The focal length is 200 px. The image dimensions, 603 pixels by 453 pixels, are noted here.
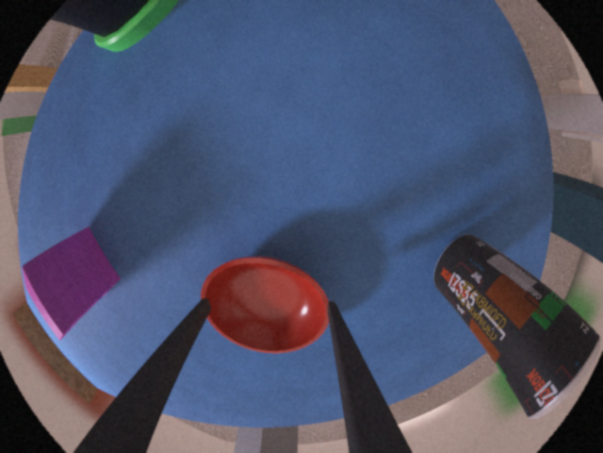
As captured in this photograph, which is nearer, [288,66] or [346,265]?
[288,66]

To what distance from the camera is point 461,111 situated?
0.092m

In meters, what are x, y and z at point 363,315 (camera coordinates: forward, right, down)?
(0.146, 0.049, 0.071)

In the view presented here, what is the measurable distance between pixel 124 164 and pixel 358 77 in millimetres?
167

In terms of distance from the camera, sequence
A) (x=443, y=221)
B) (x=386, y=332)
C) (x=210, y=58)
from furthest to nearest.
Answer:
(x=386, y=332) > (x=443, y=221) > (x=210, y=58)

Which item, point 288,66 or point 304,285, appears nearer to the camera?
point 288,66

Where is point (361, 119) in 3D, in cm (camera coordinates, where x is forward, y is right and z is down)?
(9.9, 3.3, -6.0)

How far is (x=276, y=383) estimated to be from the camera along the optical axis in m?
0.186

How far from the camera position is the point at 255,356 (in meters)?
0.165

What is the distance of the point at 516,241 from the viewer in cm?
12.6

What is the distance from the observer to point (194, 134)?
3.97 inches

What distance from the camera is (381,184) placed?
0.111 meters

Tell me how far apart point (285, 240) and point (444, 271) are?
4.42 inches

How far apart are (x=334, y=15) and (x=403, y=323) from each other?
23.9 cm

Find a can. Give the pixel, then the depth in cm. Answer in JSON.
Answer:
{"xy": [493, 310], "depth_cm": 6.6}

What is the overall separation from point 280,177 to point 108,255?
18.2 centimetres

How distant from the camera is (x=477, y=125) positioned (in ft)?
0.309

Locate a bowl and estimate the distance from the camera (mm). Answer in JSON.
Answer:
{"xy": [266, 304], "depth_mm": 136}

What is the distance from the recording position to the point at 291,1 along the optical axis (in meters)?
0.070

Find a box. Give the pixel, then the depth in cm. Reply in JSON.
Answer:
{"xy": [88, 274], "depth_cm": 10.4}
